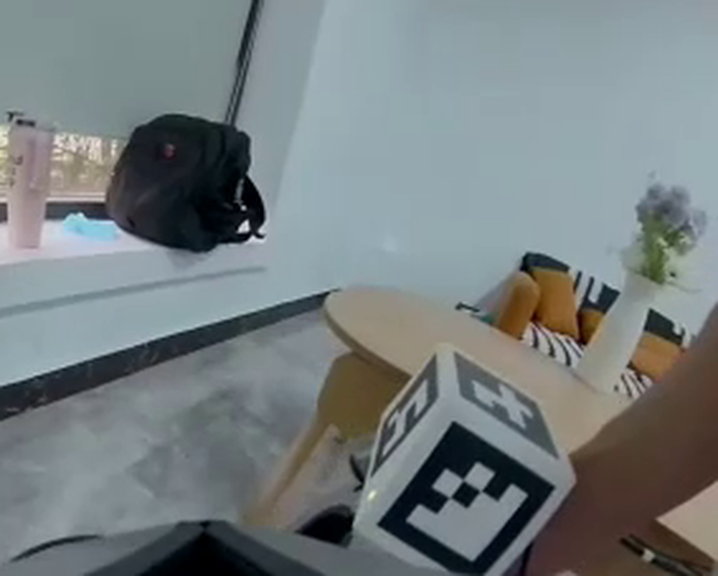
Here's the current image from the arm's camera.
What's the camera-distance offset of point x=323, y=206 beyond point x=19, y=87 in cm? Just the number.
106.2
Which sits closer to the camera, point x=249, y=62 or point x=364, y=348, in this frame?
point x=364, y=348
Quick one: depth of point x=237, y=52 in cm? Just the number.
117.7
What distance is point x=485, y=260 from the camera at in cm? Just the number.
205.7
